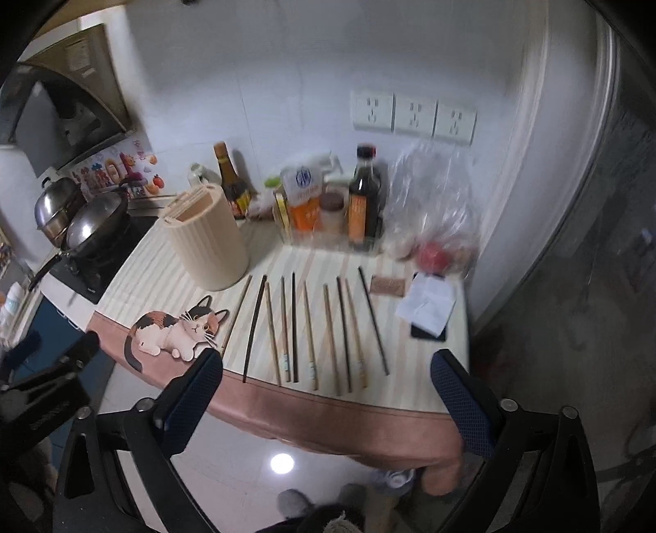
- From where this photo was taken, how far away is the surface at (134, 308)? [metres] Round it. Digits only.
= 0.53
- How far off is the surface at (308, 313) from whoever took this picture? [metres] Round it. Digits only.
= 0.50
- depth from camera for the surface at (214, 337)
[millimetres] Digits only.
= 478
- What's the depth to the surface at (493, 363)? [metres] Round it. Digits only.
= 0.65
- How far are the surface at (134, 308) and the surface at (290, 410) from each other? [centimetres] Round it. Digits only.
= 50
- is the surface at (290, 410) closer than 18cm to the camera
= No.
